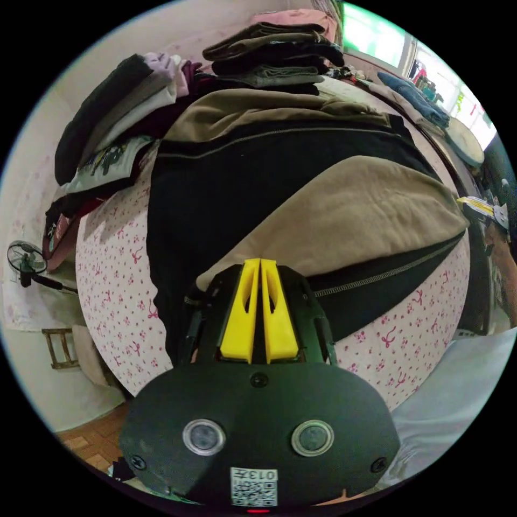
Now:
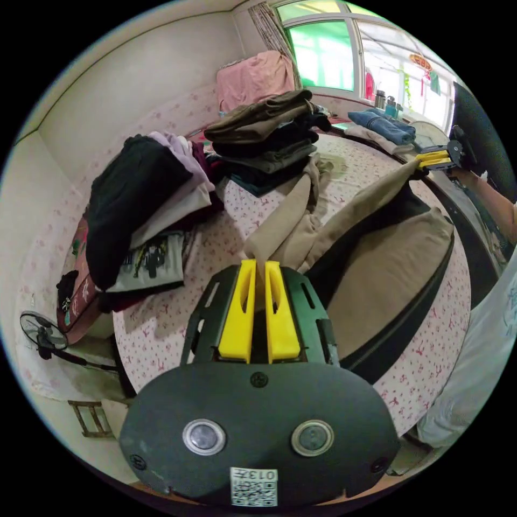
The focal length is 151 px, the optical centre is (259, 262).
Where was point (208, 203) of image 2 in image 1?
[172, 102]
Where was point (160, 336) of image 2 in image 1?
[103, 239]
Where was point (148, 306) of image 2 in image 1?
[103, 210]
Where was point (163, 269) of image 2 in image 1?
[115, 165]
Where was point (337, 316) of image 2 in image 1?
[272, 231]
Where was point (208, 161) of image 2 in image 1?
[198, 76]
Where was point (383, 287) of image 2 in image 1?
[356, 217]
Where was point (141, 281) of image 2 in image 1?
[95, 179]
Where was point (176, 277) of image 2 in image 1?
[124, 173]
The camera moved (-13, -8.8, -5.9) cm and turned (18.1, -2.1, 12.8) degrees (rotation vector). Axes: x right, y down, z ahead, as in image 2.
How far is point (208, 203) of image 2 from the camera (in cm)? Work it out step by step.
Same point in image 1: (172, 102)
Lens distortion: too large to triangulate
Estimated depth ~ 34.3 cm
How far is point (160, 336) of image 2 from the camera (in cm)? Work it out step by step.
Same point in image 1: (103, 239)
Lens distortion: too large to triangulate
Estimated depth ~ 33.9 cm
